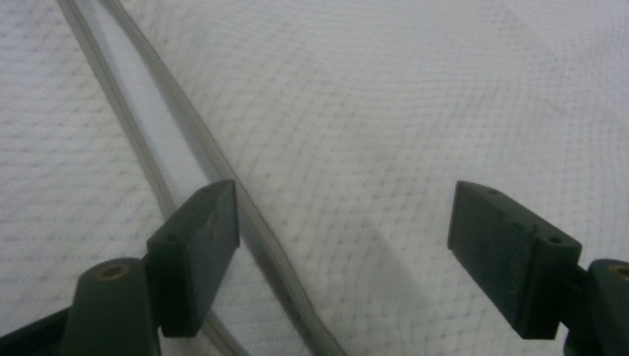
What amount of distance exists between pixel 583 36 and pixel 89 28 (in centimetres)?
30.8

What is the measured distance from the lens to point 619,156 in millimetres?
189

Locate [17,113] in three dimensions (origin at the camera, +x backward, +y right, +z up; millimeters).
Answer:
(-116, -107, 23)

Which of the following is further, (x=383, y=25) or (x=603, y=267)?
(x=383, y=25)

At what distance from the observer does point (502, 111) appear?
0.180 m

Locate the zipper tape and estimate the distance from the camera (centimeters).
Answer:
[146,152], 12.4 centimeters

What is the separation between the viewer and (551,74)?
0.205 m

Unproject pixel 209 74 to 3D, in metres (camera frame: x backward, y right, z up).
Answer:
(-0.137, -0.044, 0.044)

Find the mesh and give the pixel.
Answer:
[414, 95]

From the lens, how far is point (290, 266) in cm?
10.8

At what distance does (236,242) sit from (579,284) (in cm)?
8.2

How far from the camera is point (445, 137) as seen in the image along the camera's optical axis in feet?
0.534

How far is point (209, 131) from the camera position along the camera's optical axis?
5.15 inches

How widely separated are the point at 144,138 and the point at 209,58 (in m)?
0.044

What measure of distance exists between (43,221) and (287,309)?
8.6 centimetres

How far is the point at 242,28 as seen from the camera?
0.152 m

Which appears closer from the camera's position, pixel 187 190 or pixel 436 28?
pixel 187 190

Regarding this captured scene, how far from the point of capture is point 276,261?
98 mm

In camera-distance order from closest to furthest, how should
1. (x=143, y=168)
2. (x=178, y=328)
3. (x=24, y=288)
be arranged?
(x=178, y=328), (x=24, y=288), (x=143, y=168)
